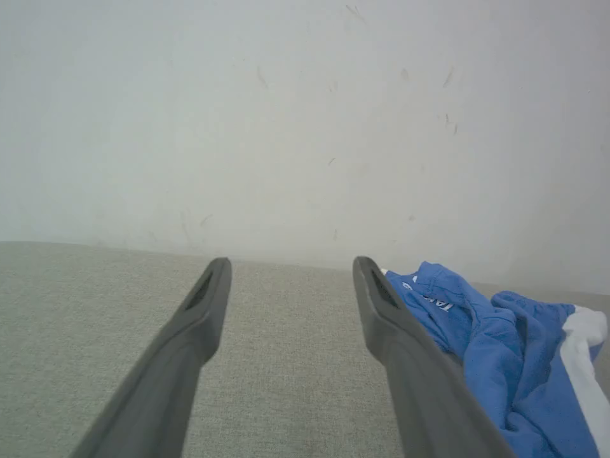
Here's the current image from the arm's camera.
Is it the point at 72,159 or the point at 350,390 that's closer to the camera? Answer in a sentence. It's the point at 350,390.
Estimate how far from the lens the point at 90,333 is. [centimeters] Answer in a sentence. I'd say 26.0 centimetres.
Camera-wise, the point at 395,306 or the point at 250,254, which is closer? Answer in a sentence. The point at 395,306 sits closer.
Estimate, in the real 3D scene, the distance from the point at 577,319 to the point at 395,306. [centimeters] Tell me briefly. About 24.6 centimetres.
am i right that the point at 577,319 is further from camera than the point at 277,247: No.
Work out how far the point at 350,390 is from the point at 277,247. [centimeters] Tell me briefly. About 35.1 centimetres, straight-line.
